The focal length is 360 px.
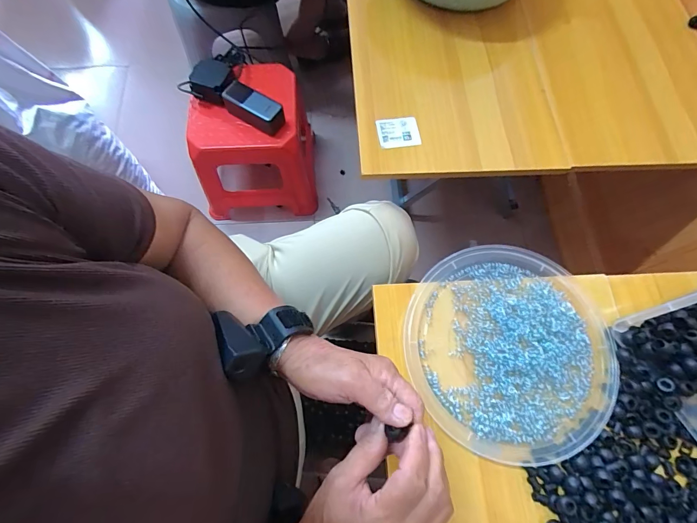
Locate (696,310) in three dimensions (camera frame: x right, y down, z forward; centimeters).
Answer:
(37.9, 5.3, 39.1)

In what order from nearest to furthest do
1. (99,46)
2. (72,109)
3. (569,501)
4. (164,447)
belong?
1. (164,447)
2. (569,501)
3. (72,109)
4. (99,46)

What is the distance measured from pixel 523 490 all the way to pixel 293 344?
290 mm

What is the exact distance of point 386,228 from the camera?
487mm

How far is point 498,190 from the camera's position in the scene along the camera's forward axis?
3.287ft

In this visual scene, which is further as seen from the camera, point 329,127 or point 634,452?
point 329,127

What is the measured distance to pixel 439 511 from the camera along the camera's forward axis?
0.838 feet

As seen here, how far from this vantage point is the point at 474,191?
1.04 meters

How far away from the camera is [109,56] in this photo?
152.8 cm

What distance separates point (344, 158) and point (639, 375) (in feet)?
2.83

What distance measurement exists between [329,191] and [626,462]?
2.912ft

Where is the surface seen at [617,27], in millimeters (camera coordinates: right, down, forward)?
(522, -454, 698)

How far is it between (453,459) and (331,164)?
2.891 ft

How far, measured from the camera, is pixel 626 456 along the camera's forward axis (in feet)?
1.24

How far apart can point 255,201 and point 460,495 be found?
76.1 cm

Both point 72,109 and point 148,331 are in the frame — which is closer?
point 148,331

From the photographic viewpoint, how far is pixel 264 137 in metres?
0.77

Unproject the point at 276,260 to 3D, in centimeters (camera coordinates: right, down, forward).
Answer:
(-9.9, -0.2, 49.2)

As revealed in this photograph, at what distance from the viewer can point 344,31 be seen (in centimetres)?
122.5

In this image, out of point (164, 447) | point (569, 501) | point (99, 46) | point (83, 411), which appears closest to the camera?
point (83, 411)

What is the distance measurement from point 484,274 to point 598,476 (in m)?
0.23

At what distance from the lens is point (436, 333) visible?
421 millimetres
